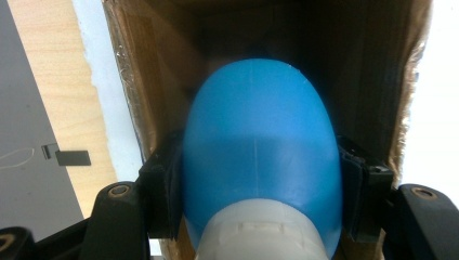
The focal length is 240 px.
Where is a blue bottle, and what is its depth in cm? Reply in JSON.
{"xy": [260, 150], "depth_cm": 7.1}
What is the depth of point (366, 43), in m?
0.099
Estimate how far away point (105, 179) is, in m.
0.305
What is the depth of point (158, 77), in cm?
10.4
